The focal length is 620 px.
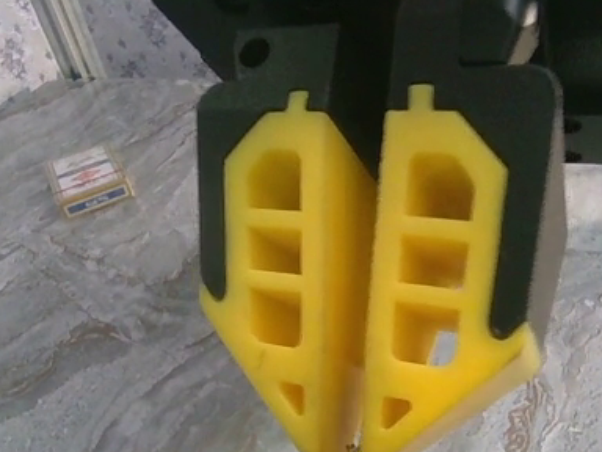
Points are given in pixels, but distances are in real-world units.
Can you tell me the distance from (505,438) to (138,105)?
55.1 cm

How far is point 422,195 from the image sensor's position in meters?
0.100

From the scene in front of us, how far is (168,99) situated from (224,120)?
0.619 meters

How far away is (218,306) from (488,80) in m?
0.059

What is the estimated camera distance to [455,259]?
9.8 cm

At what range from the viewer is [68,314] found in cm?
42.1

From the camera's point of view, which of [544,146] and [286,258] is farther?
[286,258]

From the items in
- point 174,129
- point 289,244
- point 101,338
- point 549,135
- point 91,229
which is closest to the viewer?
point 549,135

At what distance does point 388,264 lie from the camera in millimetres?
97

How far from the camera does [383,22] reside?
0.110 meters

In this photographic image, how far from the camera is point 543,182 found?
3.41 inches

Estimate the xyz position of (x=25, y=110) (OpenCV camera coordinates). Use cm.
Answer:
(-31.9, -13.2, 74.8)

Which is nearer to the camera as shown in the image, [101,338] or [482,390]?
[482,390]

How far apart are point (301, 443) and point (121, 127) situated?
1.972 ft

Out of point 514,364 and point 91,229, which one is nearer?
point 514,364

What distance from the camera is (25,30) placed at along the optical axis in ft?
2.722

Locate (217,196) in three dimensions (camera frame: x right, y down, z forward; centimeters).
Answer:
(-1.5, -0.5, 11.2)

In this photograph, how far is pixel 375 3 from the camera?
0.350ft

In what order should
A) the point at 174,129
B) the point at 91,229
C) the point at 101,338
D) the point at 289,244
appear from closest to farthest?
the point at 289,244 < the point at 101,338 < the point at 91,229 < the point at 174,129

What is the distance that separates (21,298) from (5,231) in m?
0.105

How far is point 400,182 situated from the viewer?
0.096 m

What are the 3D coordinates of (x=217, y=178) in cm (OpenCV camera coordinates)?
(-1.5, -0.8, 11.2)

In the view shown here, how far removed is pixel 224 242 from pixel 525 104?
5.5 centimetres
